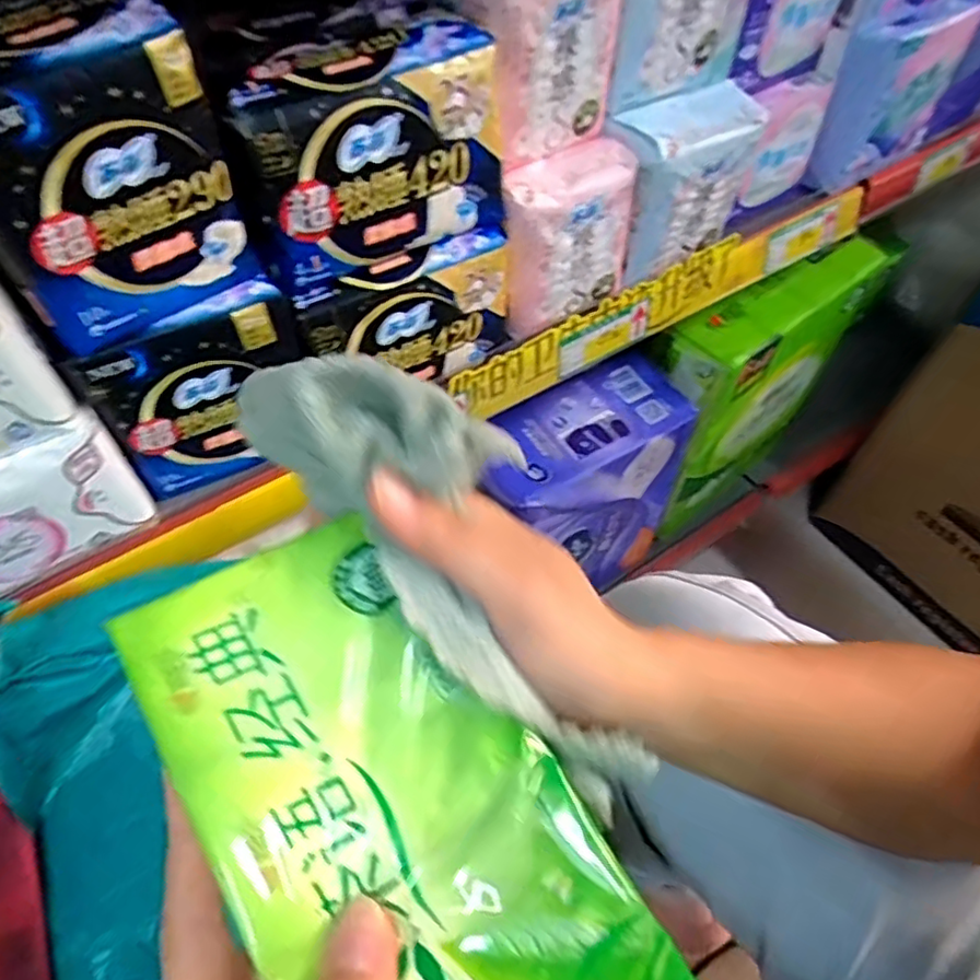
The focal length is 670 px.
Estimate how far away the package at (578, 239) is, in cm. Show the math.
Edges: (619, 142), (515, 340)
Actual span ≈ 15.2 cm
Span in the image = √((619 - 515)² + (340 - 142)²) = 224 px
Distance = focal length · actual span / span in the image = 670 · 15.2 / 224 = 45.5 cm
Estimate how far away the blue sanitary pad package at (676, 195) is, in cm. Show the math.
Edges: (732, 81), (625, 285)
Actual span ≈ 16.4 cm
Span in the image = √((732 - 625)² + (285 - 81)²) = 230 px
Distance = focal length · actual span / span in the image = 670 · 16.4 / 230 = 47.8 cm
